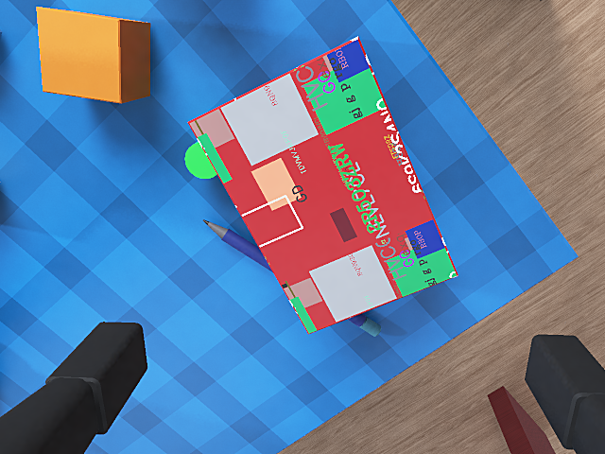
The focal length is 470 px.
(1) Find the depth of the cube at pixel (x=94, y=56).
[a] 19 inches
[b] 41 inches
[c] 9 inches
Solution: [c] 9 inches
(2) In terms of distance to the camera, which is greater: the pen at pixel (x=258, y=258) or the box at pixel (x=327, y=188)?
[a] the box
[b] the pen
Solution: [b] the pen
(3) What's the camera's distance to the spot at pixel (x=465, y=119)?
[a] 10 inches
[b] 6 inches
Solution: [a] 10 inches
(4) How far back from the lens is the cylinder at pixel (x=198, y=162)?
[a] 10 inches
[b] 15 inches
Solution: [a] 10 inches
